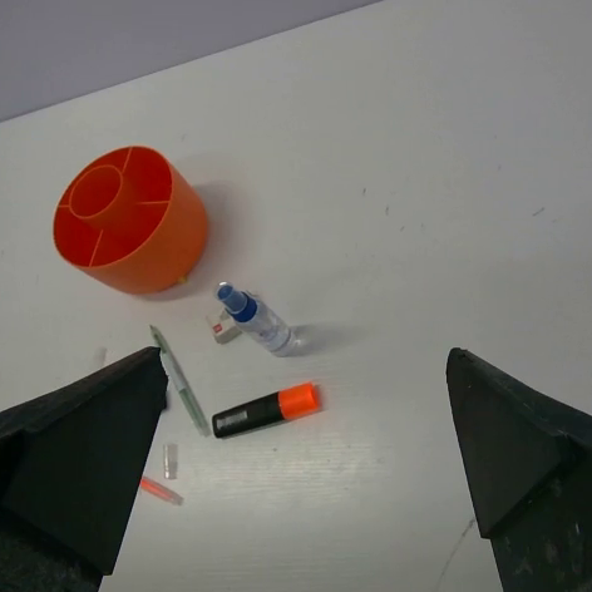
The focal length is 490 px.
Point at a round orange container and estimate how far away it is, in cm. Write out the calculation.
Position in the image: (131, 220)
Endpoints: (79, 173), (184, 278)
Apparent size = √((184 - 79)² + (278 - 173)²) = 148 px
Physical size ≈ 15.0 cm
Depth = focal length × physical size / apparent size = 490 × 15.0 / 148 = 49.7 cm
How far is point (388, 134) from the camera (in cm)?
55.7
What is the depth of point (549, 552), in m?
0.081
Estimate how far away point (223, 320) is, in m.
0.506
